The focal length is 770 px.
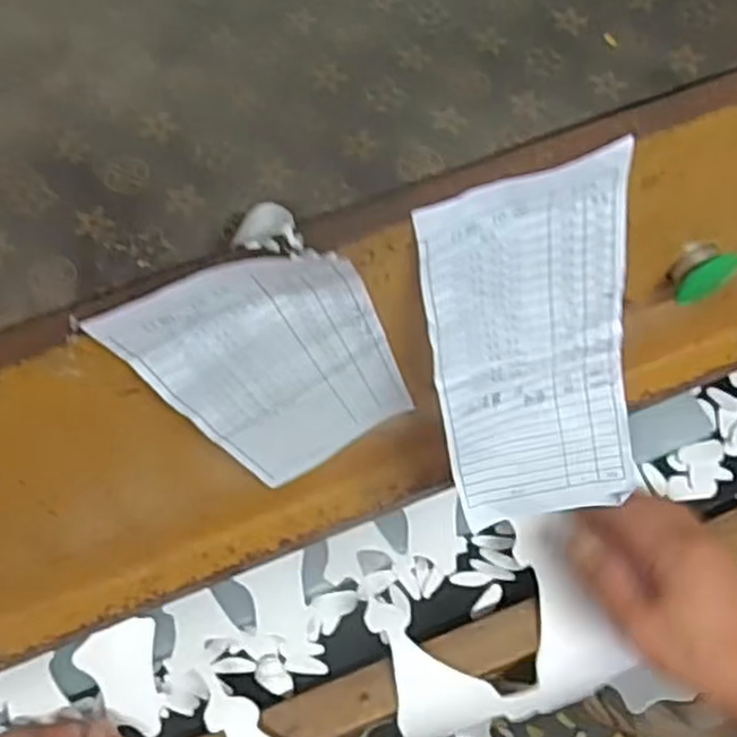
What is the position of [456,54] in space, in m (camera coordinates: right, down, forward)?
(0.041, -0.146, 0.360)

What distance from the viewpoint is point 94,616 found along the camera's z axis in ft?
1.607

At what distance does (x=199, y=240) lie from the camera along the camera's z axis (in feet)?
1.069

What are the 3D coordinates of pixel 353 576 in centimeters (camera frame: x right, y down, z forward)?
(-1.0, 14.3, 53.3)

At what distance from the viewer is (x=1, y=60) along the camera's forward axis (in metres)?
0.367

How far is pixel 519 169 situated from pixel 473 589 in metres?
0.344

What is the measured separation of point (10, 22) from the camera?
0.379 m

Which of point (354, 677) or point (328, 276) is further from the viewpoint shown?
point (354, 677)

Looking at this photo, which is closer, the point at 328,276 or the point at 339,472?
the point at 328,276

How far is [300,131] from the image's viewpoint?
1.122 ft

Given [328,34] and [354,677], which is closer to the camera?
[328,34]

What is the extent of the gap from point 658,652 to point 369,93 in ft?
1.102

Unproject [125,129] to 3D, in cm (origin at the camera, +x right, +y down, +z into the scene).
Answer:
(-10.9, -10.7, 34.3)

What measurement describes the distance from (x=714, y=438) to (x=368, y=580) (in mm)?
283

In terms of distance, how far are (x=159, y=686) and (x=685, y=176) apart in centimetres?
44.7

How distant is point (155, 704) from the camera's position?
51.9cm

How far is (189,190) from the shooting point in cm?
33.4

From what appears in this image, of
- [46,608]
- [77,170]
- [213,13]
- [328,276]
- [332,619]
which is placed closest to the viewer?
[328,276]

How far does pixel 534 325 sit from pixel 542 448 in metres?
0.081

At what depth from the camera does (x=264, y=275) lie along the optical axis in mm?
281

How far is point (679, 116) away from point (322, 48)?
0.161 meters

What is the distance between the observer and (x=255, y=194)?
0.334 m

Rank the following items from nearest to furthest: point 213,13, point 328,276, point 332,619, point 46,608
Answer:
point 328,276 → point 213,13 → point 46,608 → point 332,619
